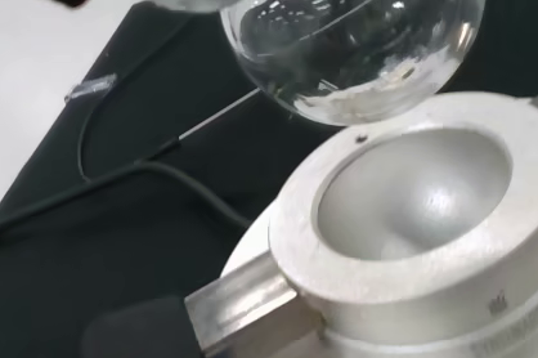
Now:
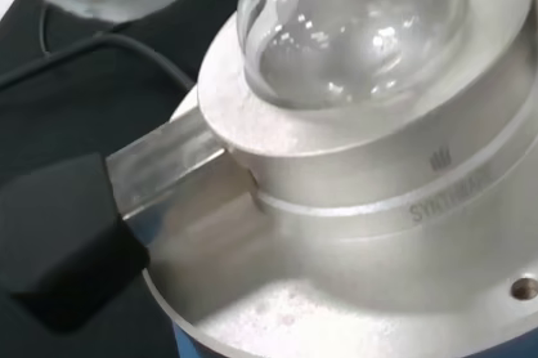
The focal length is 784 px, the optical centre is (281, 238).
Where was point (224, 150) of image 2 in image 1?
[297, 293]
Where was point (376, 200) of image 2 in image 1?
[440, 339]
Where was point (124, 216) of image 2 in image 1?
[206, 354]
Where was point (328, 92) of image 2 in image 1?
[394, 244]
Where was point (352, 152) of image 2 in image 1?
[419, 299]
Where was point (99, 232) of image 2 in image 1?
out of view
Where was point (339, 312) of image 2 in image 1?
out of view
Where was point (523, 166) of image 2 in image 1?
out of view
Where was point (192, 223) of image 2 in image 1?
out of view
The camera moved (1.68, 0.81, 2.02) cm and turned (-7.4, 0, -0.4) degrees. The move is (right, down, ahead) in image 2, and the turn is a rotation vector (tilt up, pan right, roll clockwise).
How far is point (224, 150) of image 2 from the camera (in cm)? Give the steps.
In image 1: (297, 293)
Lens distortion: small
With the camera's turn undone = (297, 293) rotated by (7.4, 0, 0.4) degrees = (297, 192)
Parallax in x = 297 - 224 = 73 px
Pixels from centre = 297 - 281 = 16 px
Depth = (focal length * move right - pixels from centre * move ahead) / parallax = (784 * 1.68 - 16 * 2.02) / 73 = (1317.12 - 32.32) / 73 = 1284.8 / 73 = 17.6 cm
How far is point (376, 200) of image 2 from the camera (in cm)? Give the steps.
In image 1: (440, 339)
Lens distortion: small
With the camera's turn undone = (440, 339) rotated by (7.4, 0, 0.4) degrees = (438, 238)
Parallax in x = 438 - 376 = 62 px
Pixels from centre = 438 - 281 = 157 px
Depth = (focal length * move right - pixels from centre * move ahead) / parallax = (784 * 1.68 - 157 * 2.02) / 62 = (1317.12 - 317.14) / 62 = 999.98 / 62 = 16.1 cm
